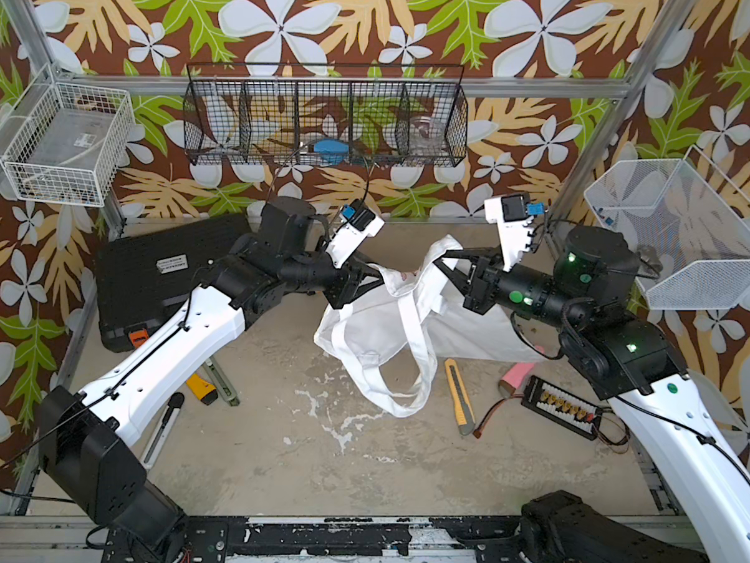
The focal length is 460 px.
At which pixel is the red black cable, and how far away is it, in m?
(493, 407), 0.909 m
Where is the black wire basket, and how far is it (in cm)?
(384, 115), 99.3 cm
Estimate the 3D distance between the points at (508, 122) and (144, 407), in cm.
96.1
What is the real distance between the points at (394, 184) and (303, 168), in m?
0.240
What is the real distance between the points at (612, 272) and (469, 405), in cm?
52.9
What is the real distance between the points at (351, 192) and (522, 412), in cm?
64.9
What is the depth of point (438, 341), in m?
0.871
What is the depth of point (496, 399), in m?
0.921
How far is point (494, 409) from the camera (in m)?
0.907
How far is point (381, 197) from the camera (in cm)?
121.9
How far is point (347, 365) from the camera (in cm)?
70.7
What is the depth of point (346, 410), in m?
0.907
